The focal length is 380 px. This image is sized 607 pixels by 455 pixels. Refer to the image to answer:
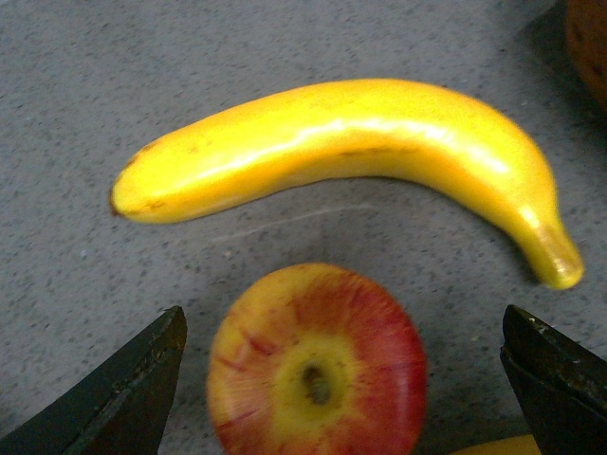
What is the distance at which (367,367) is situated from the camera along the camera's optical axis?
0.093 m

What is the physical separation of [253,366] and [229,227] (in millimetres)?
93

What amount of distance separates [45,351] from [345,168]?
15.0 centimetres

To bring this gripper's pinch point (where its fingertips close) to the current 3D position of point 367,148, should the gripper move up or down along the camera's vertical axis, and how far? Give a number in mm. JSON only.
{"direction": "up", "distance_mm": 55}

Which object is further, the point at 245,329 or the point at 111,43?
the point at 111,43

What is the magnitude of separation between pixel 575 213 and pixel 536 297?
0.142 ft

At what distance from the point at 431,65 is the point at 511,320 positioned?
6.07 inches

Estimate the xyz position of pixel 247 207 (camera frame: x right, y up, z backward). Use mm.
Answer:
(-27, 12, -180)

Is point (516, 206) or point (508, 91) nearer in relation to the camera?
point (516, 206)

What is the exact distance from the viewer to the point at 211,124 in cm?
15.3

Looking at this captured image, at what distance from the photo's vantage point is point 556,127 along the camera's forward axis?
180mm

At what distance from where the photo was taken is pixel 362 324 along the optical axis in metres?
0.096

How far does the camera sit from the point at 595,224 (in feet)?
0.533

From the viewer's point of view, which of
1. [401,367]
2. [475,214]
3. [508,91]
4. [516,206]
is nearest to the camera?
[401,367]

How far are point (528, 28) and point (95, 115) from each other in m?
0.240

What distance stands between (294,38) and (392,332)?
0.184 metres

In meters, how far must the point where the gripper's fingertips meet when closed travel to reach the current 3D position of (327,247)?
0.071

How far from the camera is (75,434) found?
0.060 metres

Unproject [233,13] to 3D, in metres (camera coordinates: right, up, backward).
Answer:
(-0.042, 0.132, -0.226)

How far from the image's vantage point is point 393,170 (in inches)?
6.31

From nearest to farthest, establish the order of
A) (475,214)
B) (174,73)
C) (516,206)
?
1. (516,206)
2. (475,214)
3. (174,73)

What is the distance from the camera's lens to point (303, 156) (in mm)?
153

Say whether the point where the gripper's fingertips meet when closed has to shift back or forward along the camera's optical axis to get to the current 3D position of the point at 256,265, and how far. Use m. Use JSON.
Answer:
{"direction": "forward", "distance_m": 0.068}

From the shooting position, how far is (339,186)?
18.1cm

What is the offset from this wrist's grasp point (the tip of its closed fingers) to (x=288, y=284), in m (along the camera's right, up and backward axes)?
(-0.013, 0.008, 0.000)

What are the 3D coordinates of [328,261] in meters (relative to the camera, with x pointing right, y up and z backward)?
(0.011, -0.012, -0.169)

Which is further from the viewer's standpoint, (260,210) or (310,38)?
(310,38)
